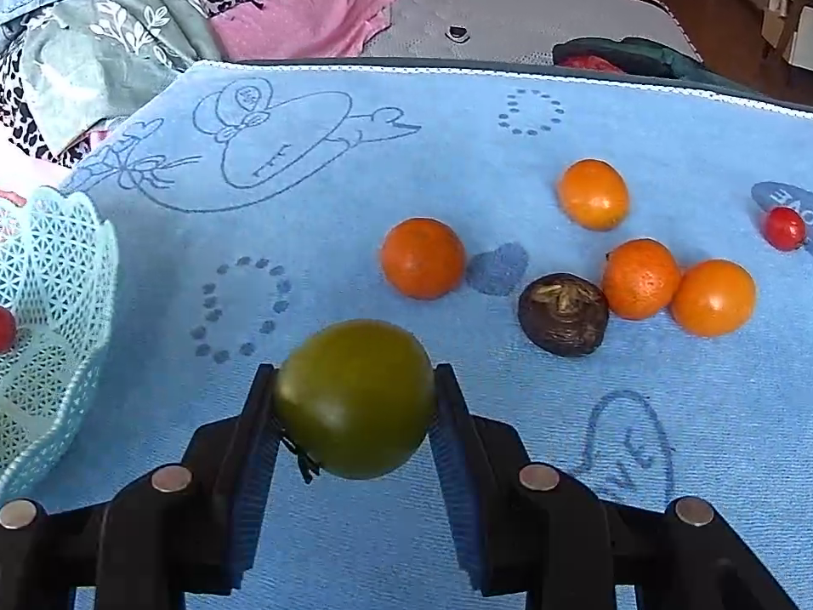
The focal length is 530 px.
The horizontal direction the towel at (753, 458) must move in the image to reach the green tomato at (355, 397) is left.
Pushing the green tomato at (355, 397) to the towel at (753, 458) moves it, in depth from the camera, farther
